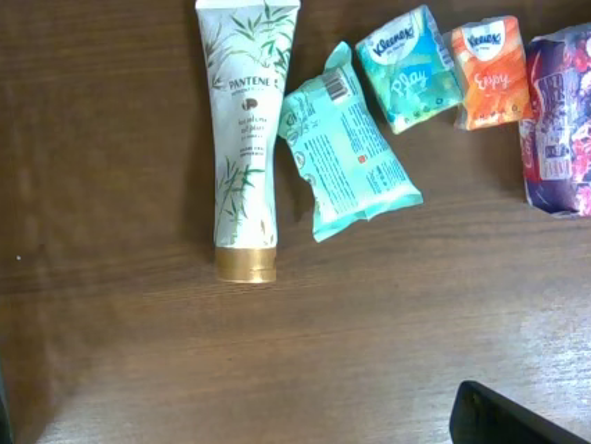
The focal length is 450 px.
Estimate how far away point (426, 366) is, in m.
0.394
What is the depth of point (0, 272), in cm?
37.9
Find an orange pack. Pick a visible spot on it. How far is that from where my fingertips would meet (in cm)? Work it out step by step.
Where the fingertips would meet: pixel (228, 409), depth ≈ 9.5 cm
Orange pack: pixel (486, 42), depth ≈ 32.7 cm
Forward = object depth - fingertip depth = 32.7 - 9.5 = 23.2 cm
Right of the fingertips ≈ 18.7 cm
Down from the fingertips ≈ -18.7 cm
Distance = √(forward² + right² + down²) = √(23.2² + 18.7² + (-18.7)²) = 35.2 cm
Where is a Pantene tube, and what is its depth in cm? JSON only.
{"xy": [249, 27], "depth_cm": 32.8}
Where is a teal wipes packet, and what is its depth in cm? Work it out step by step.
Pixel: (350, 168)
Edges: (315, 78), (368, 218)
Apparent size = √((368 - 315)² + (218 - 78)²) = 150 px
Physical size ≈ 11.0 cm
Depth = focal length × physical size / apparent size = 450 × 11.0 / 150 = 33.0 cm
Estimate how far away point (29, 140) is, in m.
0.363
